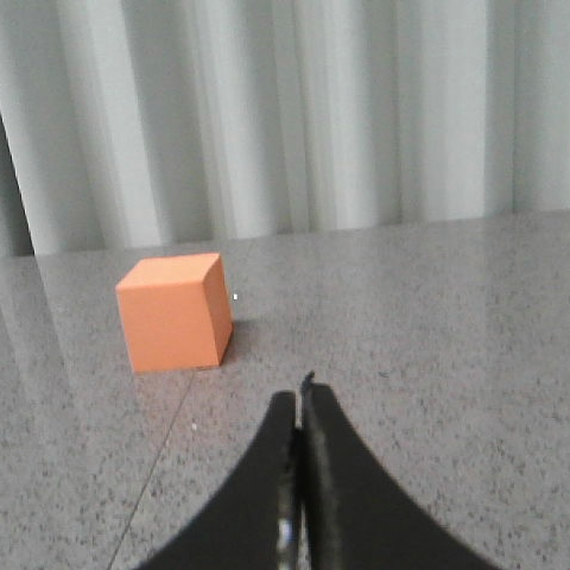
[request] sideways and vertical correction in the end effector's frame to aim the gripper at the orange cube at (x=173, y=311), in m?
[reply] Left by 0.083 metres, down by 0.090 metres
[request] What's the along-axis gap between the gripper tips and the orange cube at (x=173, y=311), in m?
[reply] 0.254 metres
